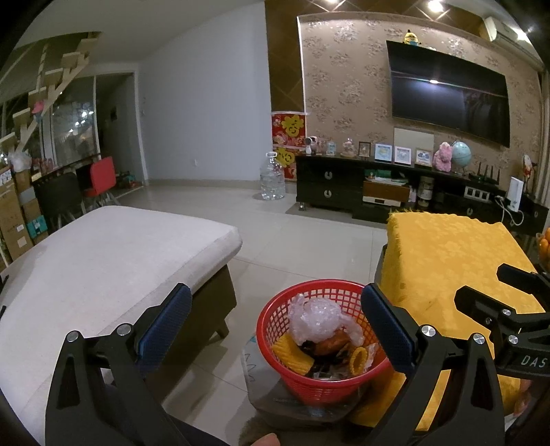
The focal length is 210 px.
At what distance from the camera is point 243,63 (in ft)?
5.51

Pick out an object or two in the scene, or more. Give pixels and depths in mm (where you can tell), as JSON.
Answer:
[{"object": "wall TV", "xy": [447, 99]}, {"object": "white cushioned bench", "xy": [103, 253], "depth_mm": 398}, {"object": "crumpled clear plastic bag", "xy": [315, 317]}, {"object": "red mesh basket", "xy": [275, 317]}, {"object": "black TV cabinet", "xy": [358, 187], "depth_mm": 1411}, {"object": "large water bottle", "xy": [272, 178]}]

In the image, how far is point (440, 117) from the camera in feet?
3.66

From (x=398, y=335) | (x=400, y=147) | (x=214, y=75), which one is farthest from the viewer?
(x=214, y=75)

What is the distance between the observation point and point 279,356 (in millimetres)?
285

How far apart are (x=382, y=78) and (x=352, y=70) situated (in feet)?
0.89

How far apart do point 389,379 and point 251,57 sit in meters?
2.43

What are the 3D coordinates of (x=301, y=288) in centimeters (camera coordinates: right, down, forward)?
(4.6, 10.3, 35.8)

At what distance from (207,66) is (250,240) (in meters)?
2.09

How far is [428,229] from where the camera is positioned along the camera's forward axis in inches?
20.16

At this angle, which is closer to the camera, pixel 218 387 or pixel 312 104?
pixel 218 387

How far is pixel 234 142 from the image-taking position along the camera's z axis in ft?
7.05

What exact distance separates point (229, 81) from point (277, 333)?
2.35 metres

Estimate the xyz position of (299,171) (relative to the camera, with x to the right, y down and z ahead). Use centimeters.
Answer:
(17.4, -41.8, 152.0)

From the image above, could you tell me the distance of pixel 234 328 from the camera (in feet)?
2.36

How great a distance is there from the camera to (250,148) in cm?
210.3

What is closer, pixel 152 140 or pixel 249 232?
pixel 249 232

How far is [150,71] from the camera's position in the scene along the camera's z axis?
6.987 feet
